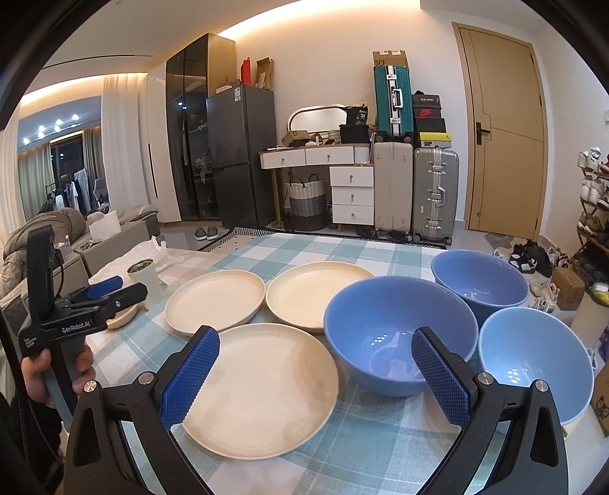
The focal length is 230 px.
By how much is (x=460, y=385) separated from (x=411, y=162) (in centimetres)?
173.0

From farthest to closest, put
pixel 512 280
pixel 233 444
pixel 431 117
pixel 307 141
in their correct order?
pixel 307 141
pixel 431 117
pixel 512 280
pixel 233 444

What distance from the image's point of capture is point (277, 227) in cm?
221.5

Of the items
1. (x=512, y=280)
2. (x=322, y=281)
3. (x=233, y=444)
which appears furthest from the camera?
(x=322, y=281)

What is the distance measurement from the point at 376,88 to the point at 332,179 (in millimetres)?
834

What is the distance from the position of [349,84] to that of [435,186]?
126.8 centimetres

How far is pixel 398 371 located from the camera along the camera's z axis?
236mm

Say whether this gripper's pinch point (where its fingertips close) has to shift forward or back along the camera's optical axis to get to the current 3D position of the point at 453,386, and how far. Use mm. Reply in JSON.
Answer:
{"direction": "back", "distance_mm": 65}

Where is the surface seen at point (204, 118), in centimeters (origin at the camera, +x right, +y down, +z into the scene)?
(-121.1, -157.9, 198.2)

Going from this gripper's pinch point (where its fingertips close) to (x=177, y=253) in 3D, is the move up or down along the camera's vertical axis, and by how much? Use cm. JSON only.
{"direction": "up", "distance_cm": 7.8}

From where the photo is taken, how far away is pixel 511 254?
1.303m

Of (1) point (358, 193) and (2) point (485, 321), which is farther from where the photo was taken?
(1) point (358, 193)

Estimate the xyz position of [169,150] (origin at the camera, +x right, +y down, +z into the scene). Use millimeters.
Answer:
(-1869, -1447, 2318)

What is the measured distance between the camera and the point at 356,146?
5.203 feet

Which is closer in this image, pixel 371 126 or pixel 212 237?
pixel 371 126

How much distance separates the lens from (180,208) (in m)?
2.666

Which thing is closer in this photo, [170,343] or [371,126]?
[170,343]

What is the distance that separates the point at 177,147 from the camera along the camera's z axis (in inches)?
89.31

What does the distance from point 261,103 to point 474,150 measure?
2.069 meters

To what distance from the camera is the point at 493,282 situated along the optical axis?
12.16 inches

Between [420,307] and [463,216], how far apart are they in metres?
2.184

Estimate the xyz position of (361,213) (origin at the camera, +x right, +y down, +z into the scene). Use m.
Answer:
(0.366, -0.395, 1.821)

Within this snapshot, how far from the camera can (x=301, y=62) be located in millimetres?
1717

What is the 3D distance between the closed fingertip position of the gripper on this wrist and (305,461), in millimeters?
149

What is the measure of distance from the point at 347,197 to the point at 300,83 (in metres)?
1.358

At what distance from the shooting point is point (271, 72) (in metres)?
1.822

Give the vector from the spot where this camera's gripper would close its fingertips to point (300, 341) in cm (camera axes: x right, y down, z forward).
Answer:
(-2.0, 6.5, 16.0)
